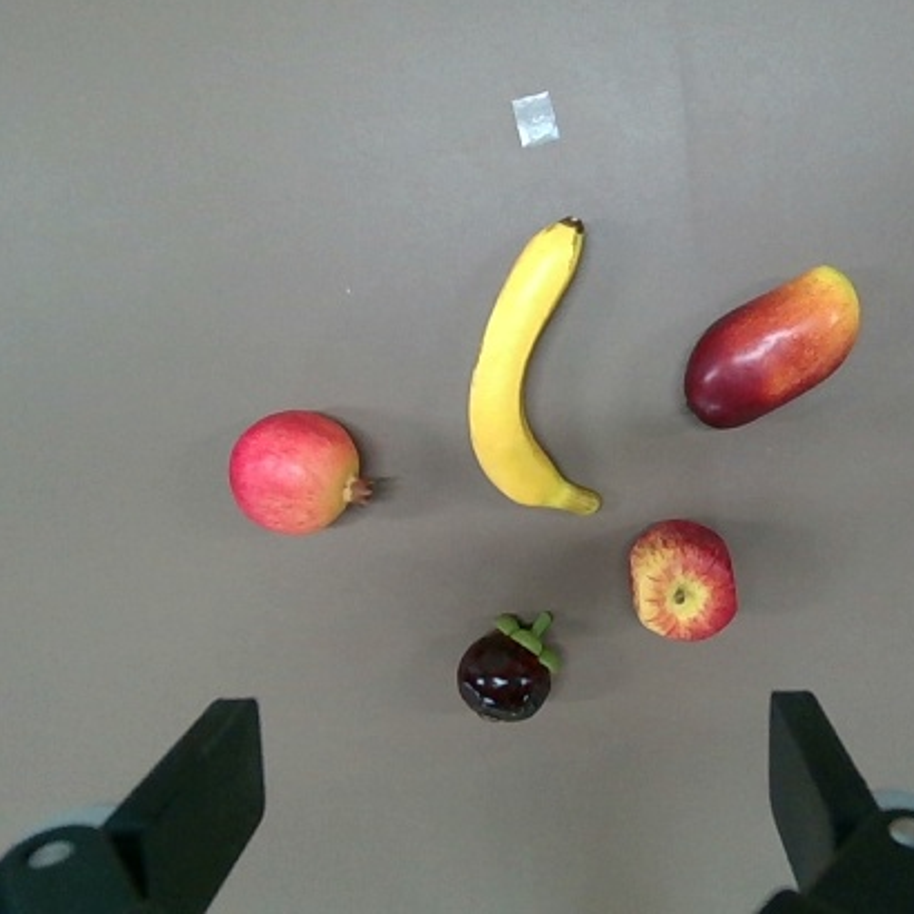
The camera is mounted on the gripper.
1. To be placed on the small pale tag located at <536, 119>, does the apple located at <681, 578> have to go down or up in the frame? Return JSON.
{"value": "up"}
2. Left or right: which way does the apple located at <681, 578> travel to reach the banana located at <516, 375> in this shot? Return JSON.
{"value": "left"}
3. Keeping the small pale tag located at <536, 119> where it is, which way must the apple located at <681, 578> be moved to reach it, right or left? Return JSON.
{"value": "left"}
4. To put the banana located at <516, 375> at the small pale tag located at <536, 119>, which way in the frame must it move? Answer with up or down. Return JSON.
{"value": "up"}
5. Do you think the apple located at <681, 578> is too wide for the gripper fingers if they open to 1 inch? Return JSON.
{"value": true}
